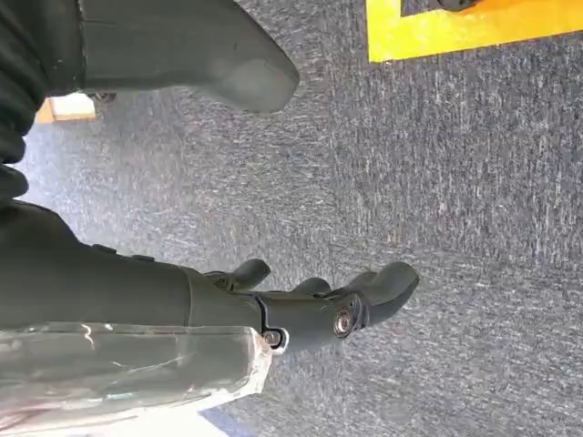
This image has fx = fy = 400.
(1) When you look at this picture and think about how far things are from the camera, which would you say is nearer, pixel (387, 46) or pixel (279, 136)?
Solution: Pixel (387, 46)
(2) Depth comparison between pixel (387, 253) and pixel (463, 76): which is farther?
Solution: Pixel (387, 253)
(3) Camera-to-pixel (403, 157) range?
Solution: 25.5 inches
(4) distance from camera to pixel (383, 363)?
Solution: 31.4 inches
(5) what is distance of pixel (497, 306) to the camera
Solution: 23.8 inches
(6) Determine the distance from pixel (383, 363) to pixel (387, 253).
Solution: 9.7 inches
